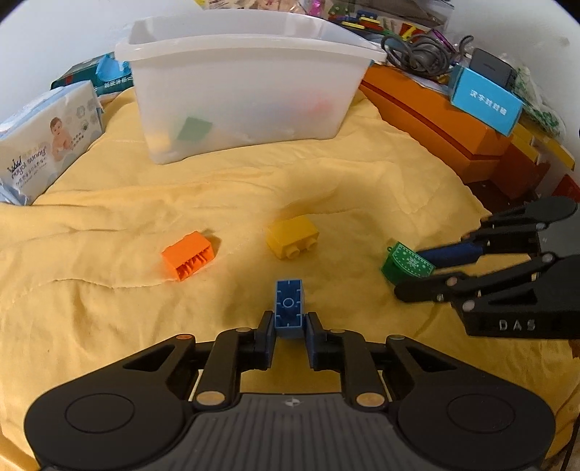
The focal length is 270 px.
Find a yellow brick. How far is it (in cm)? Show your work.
Pixel: (293, 236)
Edges: (268, 248), (313, 223)
Size in pixels = √((313 - 268)² + (248 - 223)²) = 51 px
Physical size ≈ 3.7 cm
Distance from the camera = focal length × physical size / size in pixels = 270 × 3.7 / 51 = 19.6 cm
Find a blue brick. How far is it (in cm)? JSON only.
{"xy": [289, 303], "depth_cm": 15.4}
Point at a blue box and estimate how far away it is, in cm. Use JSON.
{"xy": [486, 101], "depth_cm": 23.7}
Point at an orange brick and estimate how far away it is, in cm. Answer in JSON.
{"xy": [189, 255], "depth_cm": 17.0}
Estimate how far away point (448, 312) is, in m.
0.18
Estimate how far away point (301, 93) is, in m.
0.24
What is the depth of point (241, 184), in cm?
23.4
